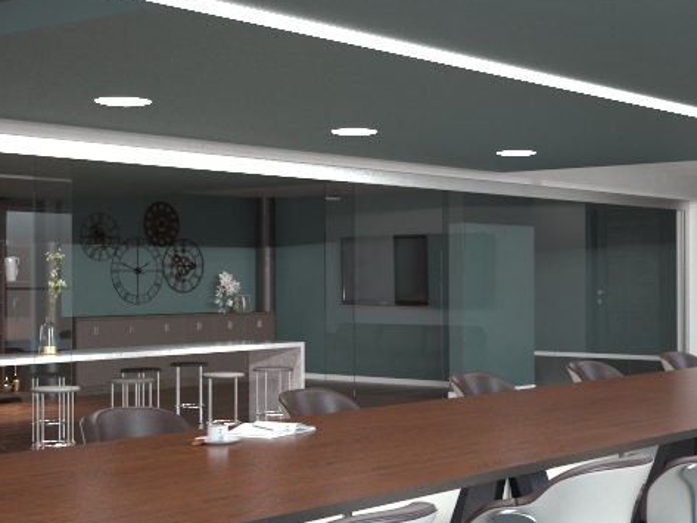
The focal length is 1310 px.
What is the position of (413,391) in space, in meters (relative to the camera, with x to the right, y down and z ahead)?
(0.46, 0.92, 9.29)

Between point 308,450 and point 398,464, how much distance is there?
1.40 feet

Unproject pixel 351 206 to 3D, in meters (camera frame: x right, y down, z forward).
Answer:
(0.02, -0.37, 8.81)

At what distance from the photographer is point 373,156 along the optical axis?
8.64 meters

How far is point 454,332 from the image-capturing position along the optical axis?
31.7 ft

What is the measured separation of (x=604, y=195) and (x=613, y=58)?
22.1 feet

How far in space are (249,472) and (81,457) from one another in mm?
617

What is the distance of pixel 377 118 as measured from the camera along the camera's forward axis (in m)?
6.55

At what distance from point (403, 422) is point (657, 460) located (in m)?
1.85

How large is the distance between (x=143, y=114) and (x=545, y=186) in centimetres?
486

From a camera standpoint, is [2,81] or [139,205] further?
[139,205]

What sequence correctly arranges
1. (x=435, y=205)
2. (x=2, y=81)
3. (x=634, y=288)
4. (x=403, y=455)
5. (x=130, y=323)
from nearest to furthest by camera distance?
(x=403, y=455)
(x=2, y=81)
(x=435, y=205)
(x=634, y=288)
(x=130, y=323)

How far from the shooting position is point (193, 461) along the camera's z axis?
3.80 m

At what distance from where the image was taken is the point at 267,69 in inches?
198

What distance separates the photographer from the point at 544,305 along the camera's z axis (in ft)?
34.8

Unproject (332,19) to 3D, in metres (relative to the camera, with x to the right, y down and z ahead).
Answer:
(-0.05, -0.74, 4.04)

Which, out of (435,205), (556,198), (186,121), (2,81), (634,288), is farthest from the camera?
(634,288)

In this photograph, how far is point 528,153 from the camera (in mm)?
8291

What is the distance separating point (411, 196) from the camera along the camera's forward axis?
9290mm

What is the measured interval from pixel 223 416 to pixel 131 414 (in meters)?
6.92

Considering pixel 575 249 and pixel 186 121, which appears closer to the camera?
pixel 186 121

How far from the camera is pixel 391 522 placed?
262 cm
